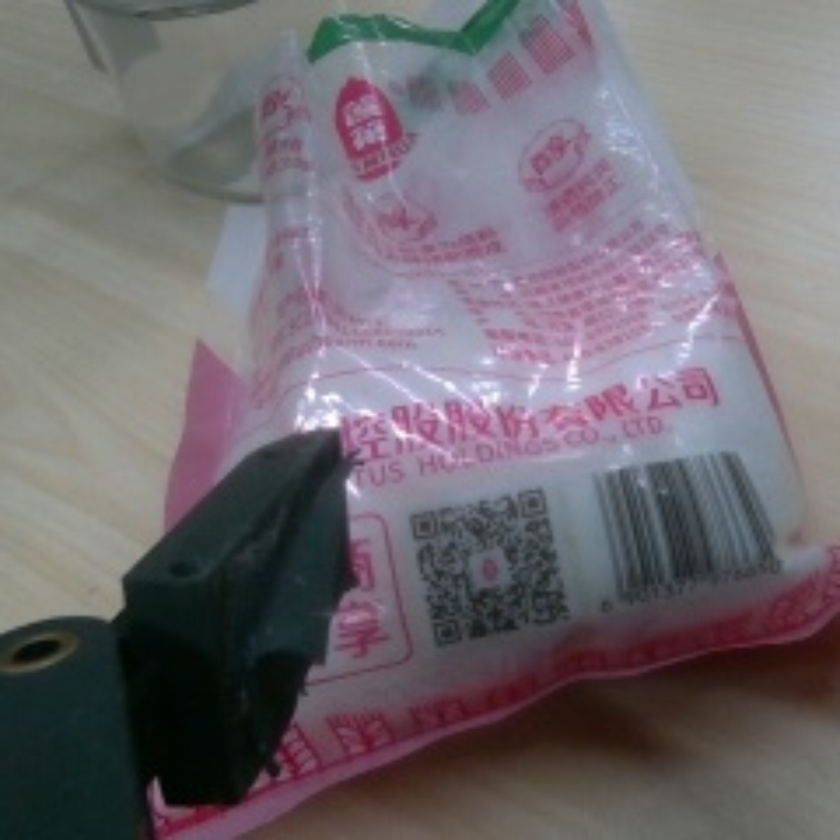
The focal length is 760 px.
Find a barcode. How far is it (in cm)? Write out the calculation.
Location: (680, 505)
Edge pixels: (675, 461), (699, 581)
Size in pixels = √((699 − 675)² + (581 − 461)²) = 122 px
Physical size ≈ 2.0 cm
Depth = focal length × physical size / size in pixels = 760 × 2.0 / 122 = 12.5 cm
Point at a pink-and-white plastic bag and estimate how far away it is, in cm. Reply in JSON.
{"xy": [495, 320], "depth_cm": 15.0}
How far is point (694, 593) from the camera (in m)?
0.122
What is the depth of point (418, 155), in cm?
19.0
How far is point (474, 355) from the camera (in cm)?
14.0
